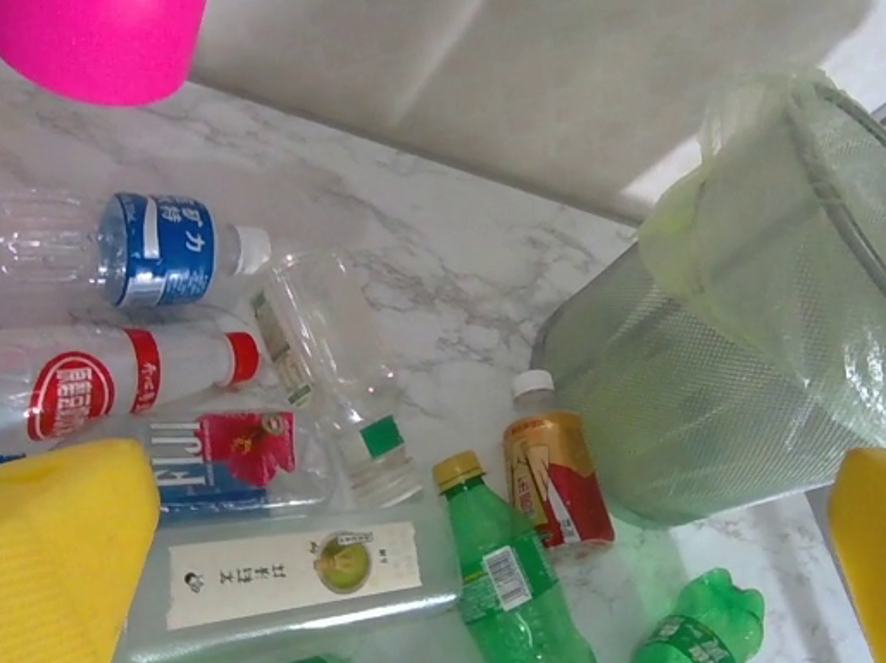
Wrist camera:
(1) Would the green bottle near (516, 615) be close enough for the gripper fingertips to reach if they can move at most 0.7 m in a straight line?
Solution: yes
(2) The green bottle is fixed in place; which horizontal direction should the white label near (259, 574) be shifted to reach it?
Solution: right
(3) From the viewpoint of the camera, is the green bottle to the right or left of the blue label near (171, 229)?
Solution: right
(4) Does the blue label near (171, 229) appear to the left or to the right of the yellow cap near (459, 469) in the frame?
Solution: left
